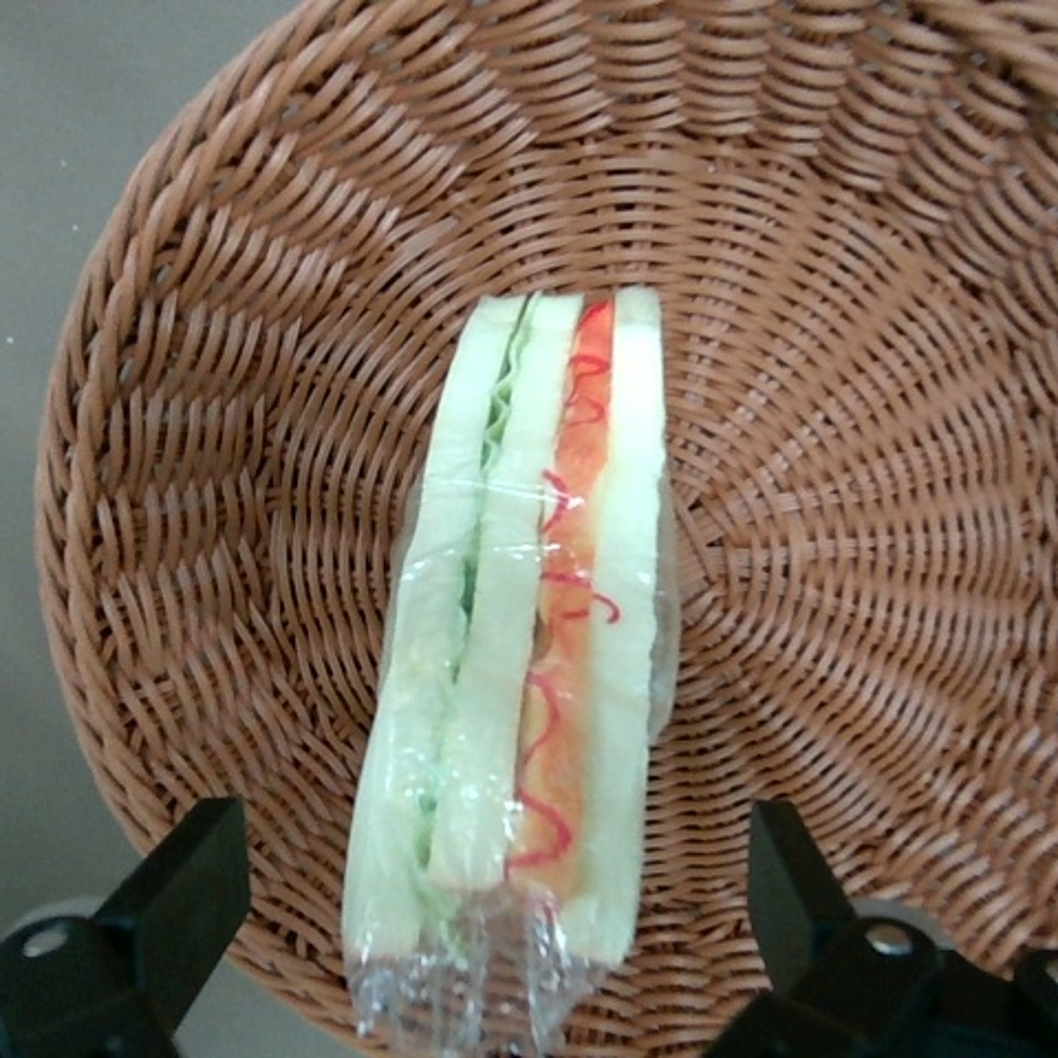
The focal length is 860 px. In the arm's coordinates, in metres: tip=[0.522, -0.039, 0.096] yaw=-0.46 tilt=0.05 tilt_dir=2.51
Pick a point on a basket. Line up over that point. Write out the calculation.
Basket: pixel (957, 441)
Going straight down, the gripper lands at: (504, 814)
Gap right in the image ≈ 0.112 m
Gap up in the image ≈ 0.067 m
Image right, in the arm's axes = (cos(yaw), sin(yaw)) = (cos(-0.46), sin(-0.46)) = (0.896, -0.444)
Image up, in the arm's axes = (-sin(yaw), cos(yaw)) = (0.444, 0.896)
Move = gap right × image right + gap up × image up = 0.112 × (0.896, -0.444) + 0.067 × (0.444, 0.896) = (0.130, 0.010) m
Goal = tip + move = (0.522, -0.039) + (0.130, 0.010) = (0.652, -0.029) m
Length of the move = √(0.130² + 0.010²) = 0.130 m
Already lined up (within 0.02 m)? 0.130 ≥ 0.02, so no
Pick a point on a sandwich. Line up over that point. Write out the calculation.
Sandwich: pixel (519, 682)
Going straight down, the gripper lands at: (504, 814)
Gap right in the image ≈ 0.005 m
Gap up in the image ≈ 0.029 m
Image right, in the arm's axes = (cos(yaw), sin(yaw)) = (cos(-0.46), sin(-0.46)) = (0.896, -0.444)
Image up, in the arm's axes = (-sin(yaw), cos(yaw)) = (0.444, 0.896)
Move = gap right × image right + gap up × image up = 0.005 × (0.896, -0.444) + 0.029 × (0.444, 0.896) = (0.017, 0.024) m
Goal = tip + move = (0.522, -0.039) + (0.017, 0.024) = (0.539, -0.015) m
Length of the move = √(0.017² + 0.024²) = 0.029 m
Already lined up (within 0.02 m)? 0.029 ≥ 0.02, so no
